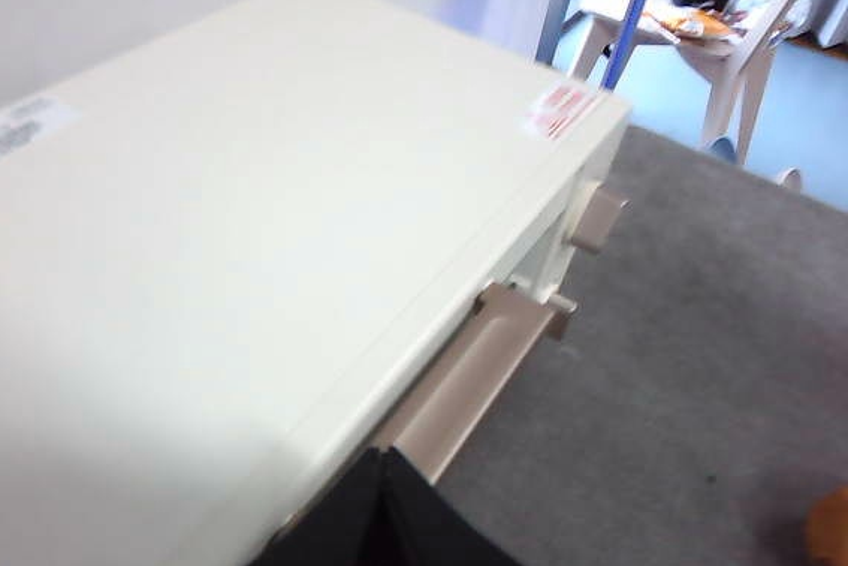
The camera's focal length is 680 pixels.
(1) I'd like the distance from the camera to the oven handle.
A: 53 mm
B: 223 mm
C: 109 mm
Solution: B: 223 mm
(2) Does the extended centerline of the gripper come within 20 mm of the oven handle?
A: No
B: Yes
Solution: A: No
